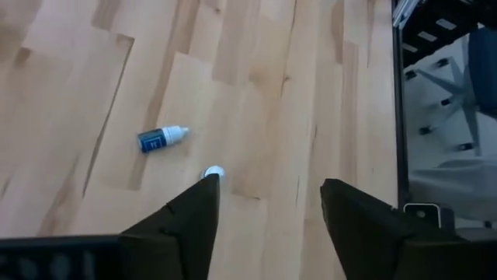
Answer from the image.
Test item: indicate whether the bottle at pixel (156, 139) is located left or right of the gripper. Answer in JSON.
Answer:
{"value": "left"}
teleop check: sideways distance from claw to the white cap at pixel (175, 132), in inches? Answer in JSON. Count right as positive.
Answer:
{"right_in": -3.3}
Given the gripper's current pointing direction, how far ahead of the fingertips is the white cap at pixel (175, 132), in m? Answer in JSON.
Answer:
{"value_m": 0.136}
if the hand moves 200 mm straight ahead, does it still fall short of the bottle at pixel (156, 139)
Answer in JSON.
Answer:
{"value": false}
